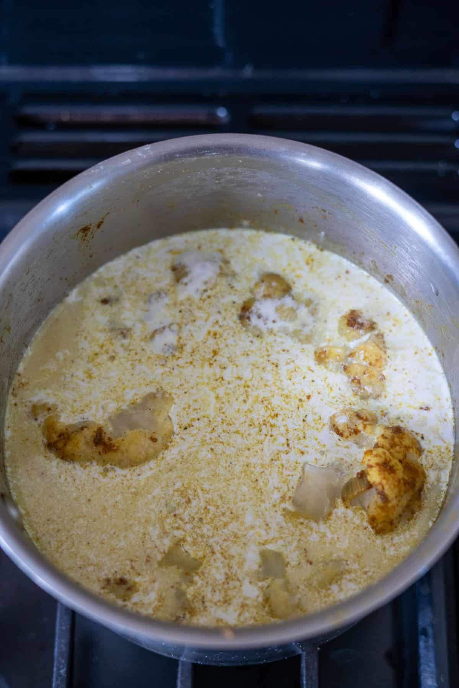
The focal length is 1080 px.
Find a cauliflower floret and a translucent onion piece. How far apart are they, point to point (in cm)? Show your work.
Cauliflower floret: at (118, 440), depth ≈ 42.4 cm
Translucent onion piece: at (144, 416), depth ≈ 43.2 cm
Difference across the image ≈ 1.3 cm
Depth difference = 43.2 − 42.4 = 0.8 cm
Distance = √(difference across the image² + depth difference²) = √(1.3² + 0.8²) = 1.5 cm
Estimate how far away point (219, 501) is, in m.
0.415
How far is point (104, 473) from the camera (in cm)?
42.0
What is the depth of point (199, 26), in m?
0.509
